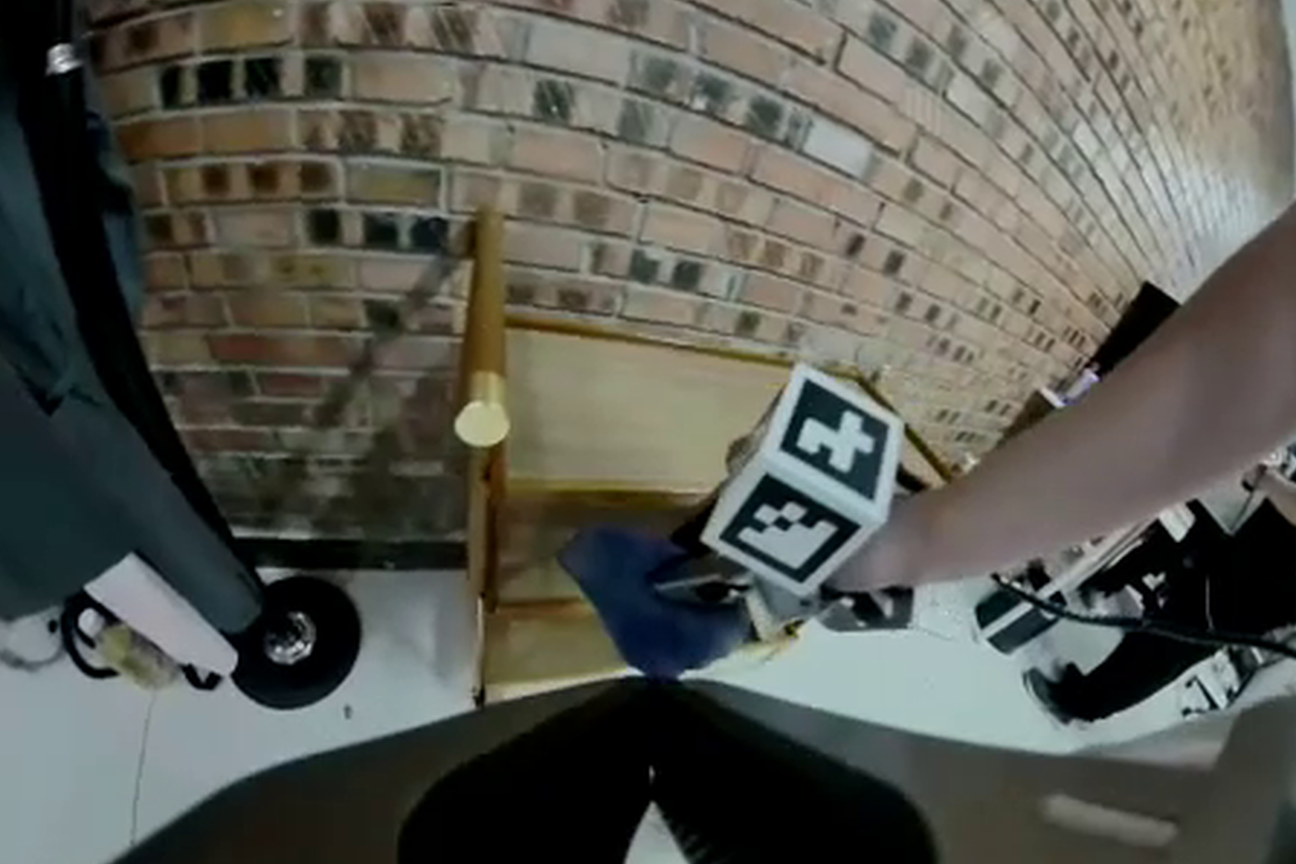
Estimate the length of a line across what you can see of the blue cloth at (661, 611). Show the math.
Physical size: about 13.4 cm
Opposite edges: (579, 530), (709, 659)
Size in pixels = sqrt((709 - 579)^2 + (659 - 530)^2) = 183 px
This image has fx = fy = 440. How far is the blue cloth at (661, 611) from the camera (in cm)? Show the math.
Distance from the camera = focal length * physical size / size in pixels = 440 * 13.4 / 183 = 32.2 cm
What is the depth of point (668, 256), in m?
0.571
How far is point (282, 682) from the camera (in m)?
0.659
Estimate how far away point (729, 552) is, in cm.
21.5
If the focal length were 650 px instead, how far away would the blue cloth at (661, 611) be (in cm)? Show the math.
Distance from the camera = focal length * physical size / size in pixels = 650 * 13.4 / 183 = 47.6 cm
